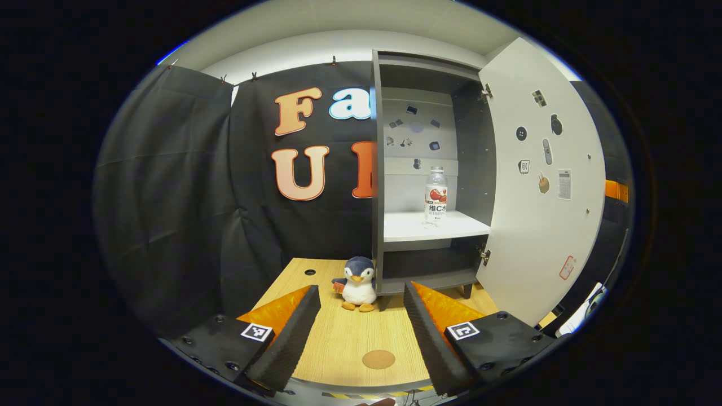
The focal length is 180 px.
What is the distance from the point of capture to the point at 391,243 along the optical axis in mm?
764

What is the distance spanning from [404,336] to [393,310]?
15.0 cm

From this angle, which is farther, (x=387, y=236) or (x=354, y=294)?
(x=354, y=294)

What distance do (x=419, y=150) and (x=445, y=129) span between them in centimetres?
18.0

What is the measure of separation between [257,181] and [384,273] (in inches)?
34.39

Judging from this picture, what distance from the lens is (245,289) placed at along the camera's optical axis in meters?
0.846

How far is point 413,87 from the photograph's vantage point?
2.012ft

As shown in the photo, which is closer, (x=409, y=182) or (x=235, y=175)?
(x=409, y=182)

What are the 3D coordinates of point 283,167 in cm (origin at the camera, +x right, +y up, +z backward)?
(-43.2, 23.7, -89.3)

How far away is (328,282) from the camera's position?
76.8 centimetres

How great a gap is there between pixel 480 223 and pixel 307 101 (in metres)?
1.063

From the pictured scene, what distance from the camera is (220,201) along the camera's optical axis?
77.1 centimetres

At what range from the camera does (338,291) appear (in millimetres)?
618

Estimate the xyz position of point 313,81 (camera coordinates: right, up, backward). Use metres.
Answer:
(-0.293, 0.827, -0.798)

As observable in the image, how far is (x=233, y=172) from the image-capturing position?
84.1 centimetres

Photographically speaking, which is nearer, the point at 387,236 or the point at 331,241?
the point at 387,236

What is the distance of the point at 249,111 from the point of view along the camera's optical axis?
796mm
